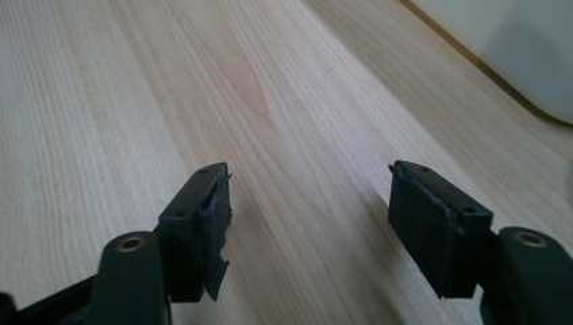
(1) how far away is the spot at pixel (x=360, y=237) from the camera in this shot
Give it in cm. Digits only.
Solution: 10.3
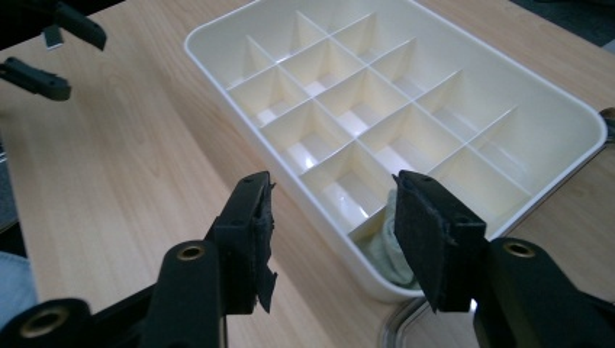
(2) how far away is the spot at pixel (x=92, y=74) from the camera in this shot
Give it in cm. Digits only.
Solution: 38.4
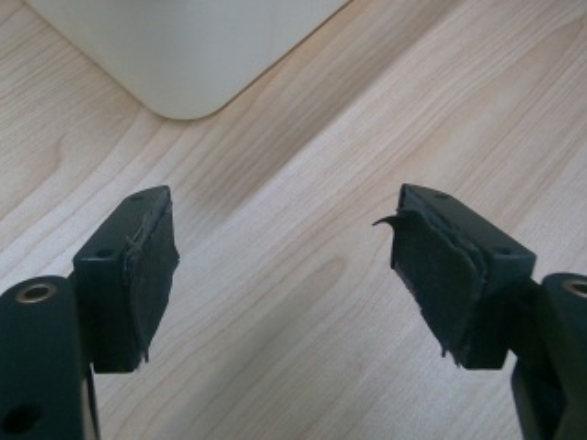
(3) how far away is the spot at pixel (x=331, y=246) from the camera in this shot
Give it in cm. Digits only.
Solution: 16.5
